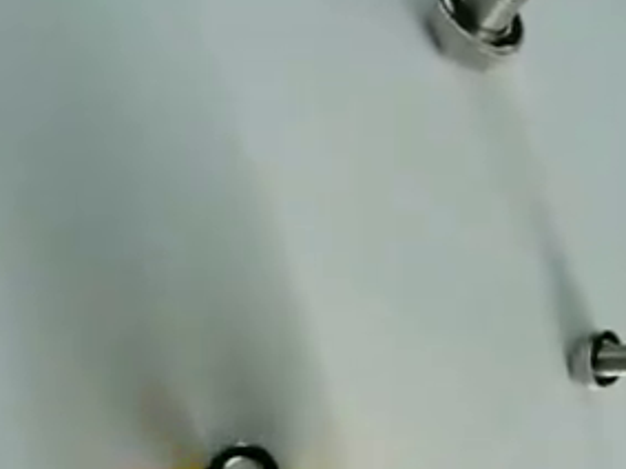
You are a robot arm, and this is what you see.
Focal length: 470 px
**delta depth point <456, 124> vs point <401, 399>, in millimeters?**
25 mm

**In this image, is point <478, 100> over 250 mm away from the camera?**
no

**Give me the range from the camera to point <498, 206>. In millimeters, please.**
145 mm

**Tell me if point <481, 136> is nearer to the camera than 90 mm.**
no

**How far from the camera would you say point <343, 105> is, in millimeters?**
145 mm

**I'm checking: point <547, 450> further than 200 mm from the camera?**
no

